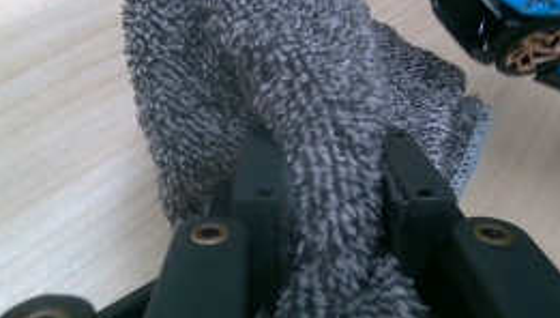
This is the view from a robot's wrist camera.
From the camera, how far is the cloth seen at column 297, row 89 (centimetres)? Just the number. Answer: 8.9
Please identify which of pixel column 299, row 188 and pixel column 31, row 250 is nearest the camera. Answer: pixel column 299, row 188
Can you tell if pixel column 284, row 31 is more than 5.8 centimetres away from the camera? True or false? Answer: true
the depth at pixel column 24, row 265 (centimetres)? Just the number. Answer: 15.6
